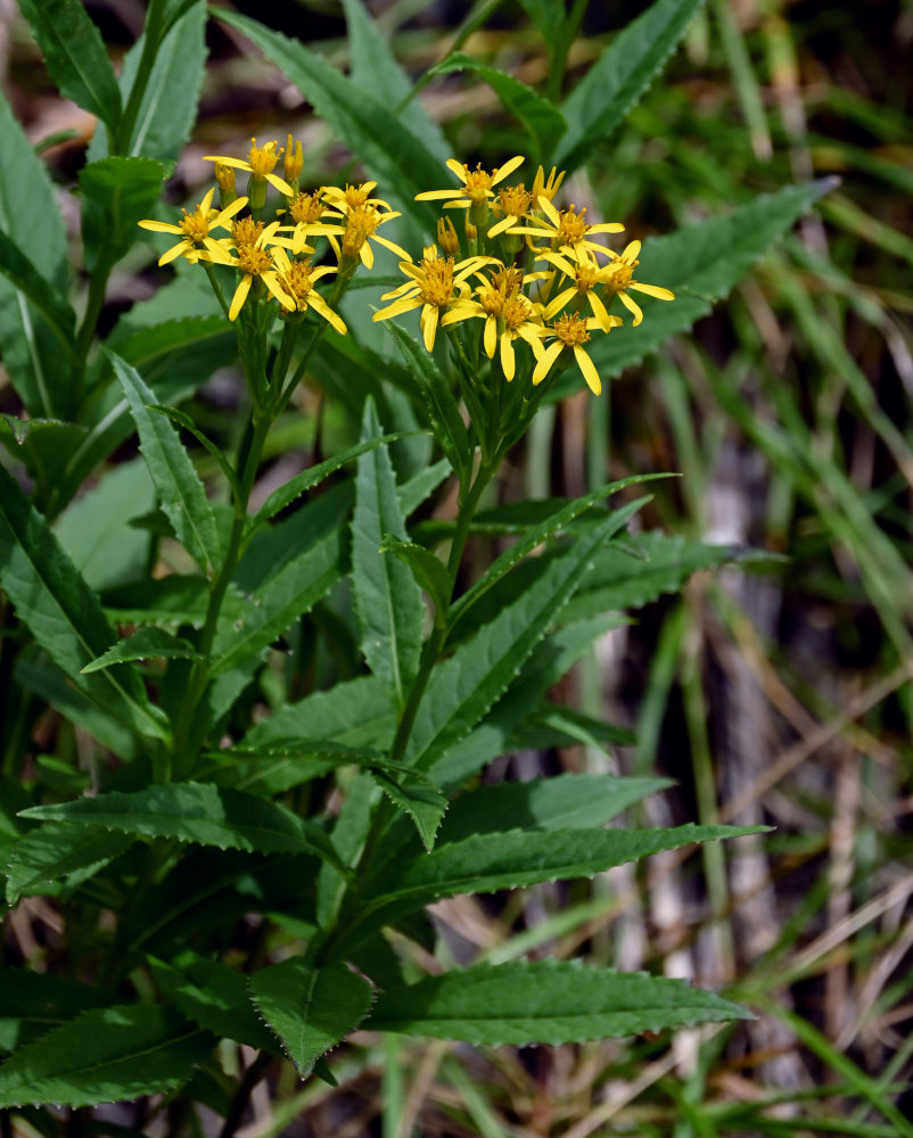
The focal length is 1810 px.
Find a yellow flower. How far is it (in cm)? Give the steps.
Pixel: (430, 289)
Opposite edges: (372, 319), (490, 257)
Apparent size = sqrt((490 - 372)^2 + (319 - 257)^2) = 133 px
True size: about 2.6 cm
Distance = focal length * true size / apparent size = 1810 * 2.6 / 133 = 35.4 cm
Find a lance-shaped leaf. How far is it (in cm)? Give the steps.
Pixel: (513, 865)
Opposite edges: (367, 892), (756, 827)
Apparent size = sqrt((756 - 367)^2 + (892 - 827)^2) = 394 px
True size: about 8.2 cm
Distance = focal length * true size / apparent size = 1810 * 8.2 / 394 = 37.7 cm
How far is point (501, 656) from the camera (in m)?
0.387
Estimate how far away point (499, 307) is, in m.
0.343
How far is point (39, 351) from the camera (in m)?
0.435
